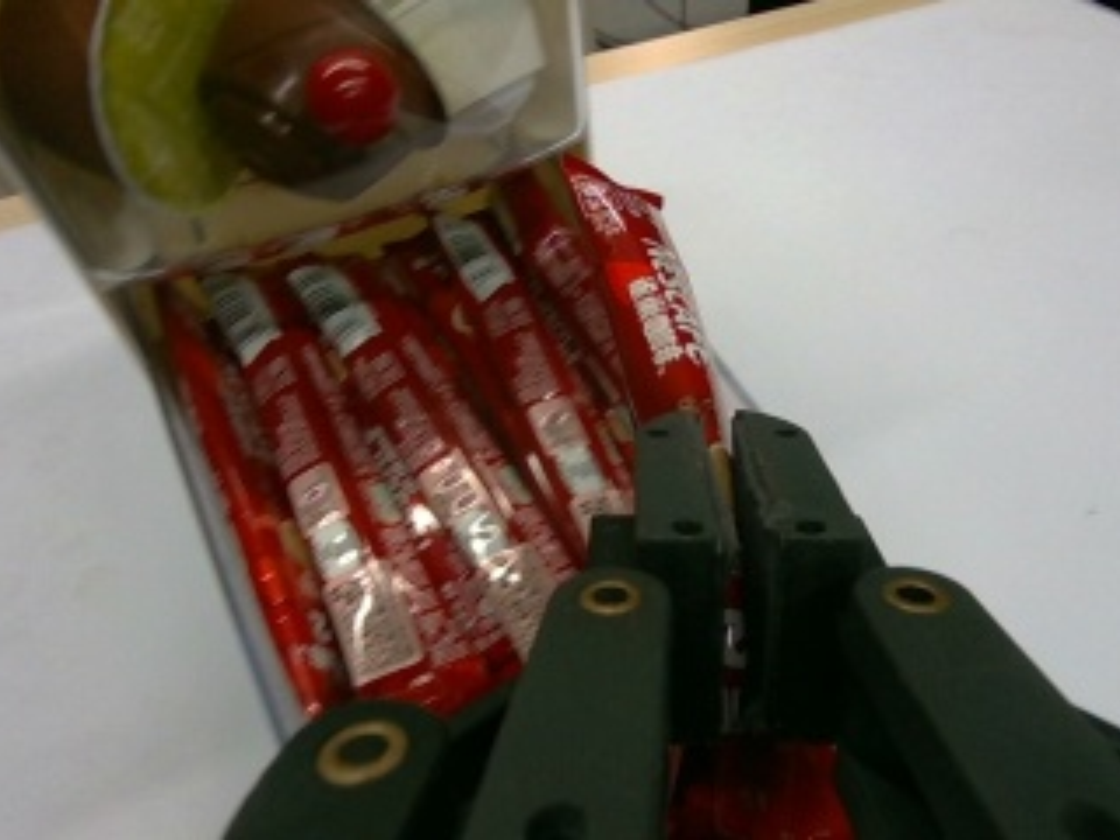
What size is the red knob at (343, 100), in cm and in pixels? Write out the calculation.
Actual size ≈ 1.7 cm
Endpoints: (312, 116), (394, 75)
Apparent size = sqrt((394 - 312)^2 + (116 - 75)^2) = 92 px
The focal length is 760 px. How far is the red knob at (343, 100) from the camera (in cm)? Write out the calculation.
Distance = focal length * actual size / apparent size = 760 * 1.7 / 92 = 14.0 cm
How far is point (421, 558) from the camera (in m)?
0.180
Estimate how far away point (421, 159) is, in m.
0.179
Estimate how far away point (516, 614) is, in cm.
16.8
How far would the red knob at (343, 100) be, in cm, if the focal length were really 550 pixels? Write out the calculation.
Distance = focal length * actual size / apparent size = 550 * 1.7 / 92 = 10.2 cm
